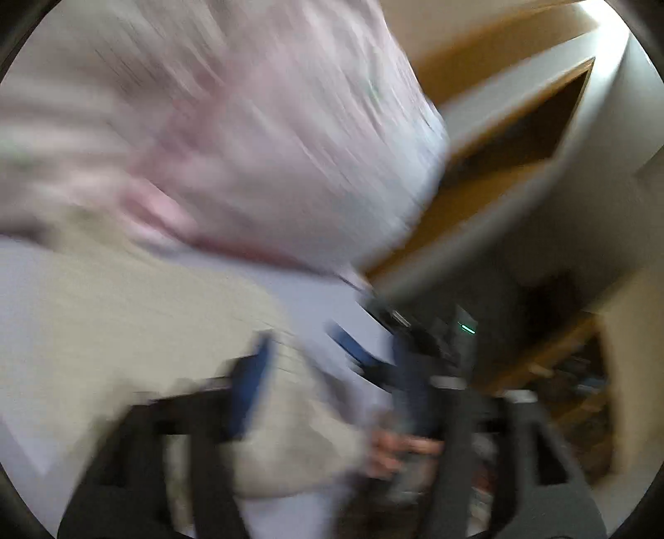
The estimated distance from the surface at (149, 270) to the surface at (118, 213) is 6.4 cm.
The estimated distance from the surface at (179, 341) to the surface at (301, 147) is 22.7 cm.
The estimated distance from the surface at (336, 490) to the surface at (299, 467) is 5.9 cm.
